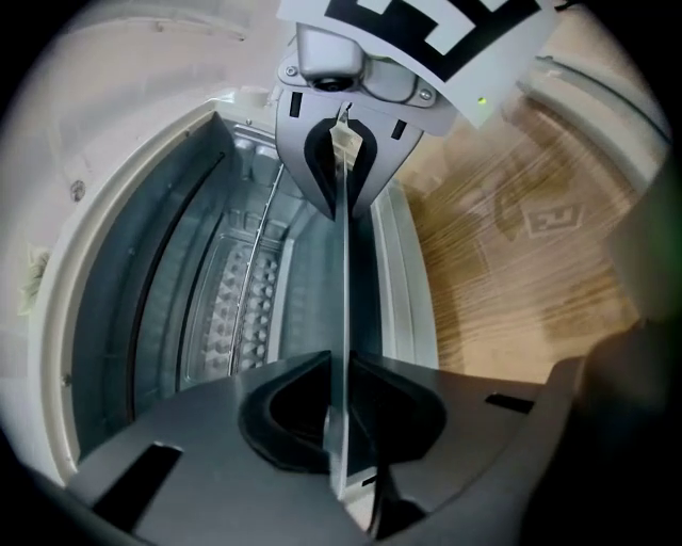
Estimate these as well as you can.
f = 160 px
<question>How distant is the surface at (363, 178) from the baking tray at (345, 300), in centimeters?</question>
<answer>about 8.5 cm</answer>
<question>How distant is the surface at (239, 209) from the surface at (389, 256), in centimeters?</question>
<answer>about 25.8 cm</answer>
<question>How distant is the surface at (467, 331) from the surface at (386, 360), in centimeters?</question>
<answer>about 6.8 cm</answer>
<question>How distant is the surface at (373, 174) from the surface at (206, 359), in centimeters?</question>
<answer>about 33.9 cm</answer>
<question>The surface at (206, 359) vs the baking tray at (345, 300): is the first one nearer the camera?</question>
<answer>no</answer>
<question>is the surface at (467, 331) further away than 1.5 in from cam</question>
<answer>yes</answer>
